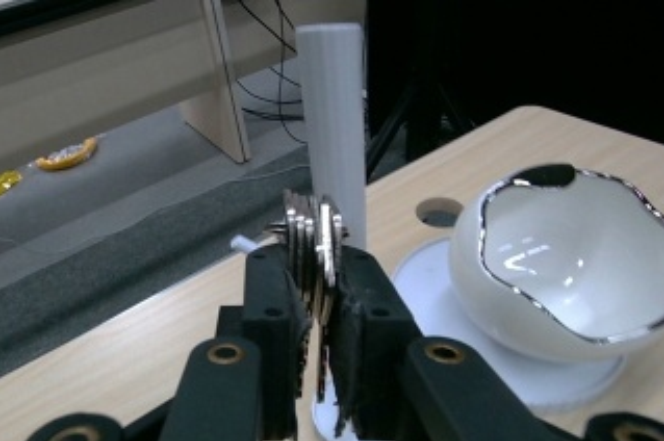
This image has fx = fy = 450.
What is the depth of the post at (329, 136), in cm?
18.5
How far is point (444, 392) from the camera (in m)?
0.06
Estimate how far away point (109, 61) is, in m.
1.30
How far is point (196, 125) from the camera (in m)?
1.98
